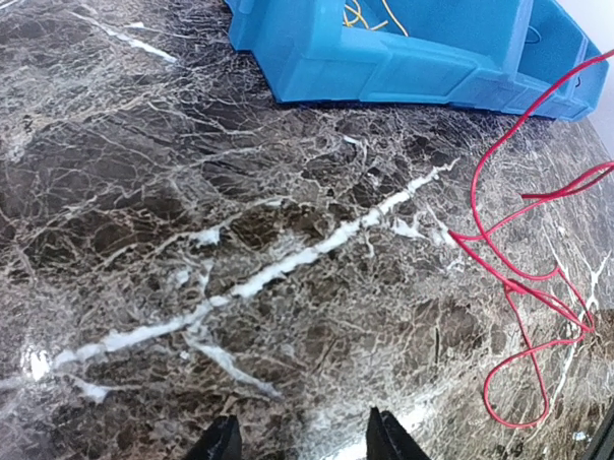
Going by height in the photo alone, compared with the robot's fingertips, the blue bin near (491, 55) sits higher.
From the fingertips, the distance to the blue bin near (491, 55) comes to 22.3 centimeters.
